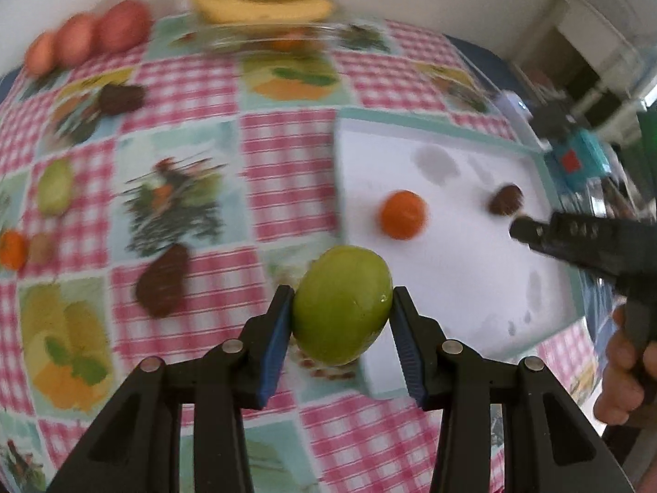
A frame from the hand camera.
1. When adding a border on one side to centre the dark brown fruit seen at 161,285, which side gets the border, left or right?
left
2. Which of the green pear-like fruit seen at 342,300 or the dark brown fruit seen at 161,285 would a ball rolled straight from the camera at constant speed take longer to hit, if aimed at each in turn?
the dark brown fruit
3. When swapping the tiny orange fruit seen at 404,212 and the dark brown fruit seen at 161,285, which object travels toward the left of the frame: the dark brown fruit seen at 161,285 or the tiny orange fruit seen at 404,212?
the tiny orange fruit
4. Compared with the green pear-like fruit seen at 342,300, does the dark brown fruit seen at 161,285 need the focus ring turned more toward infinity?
yes
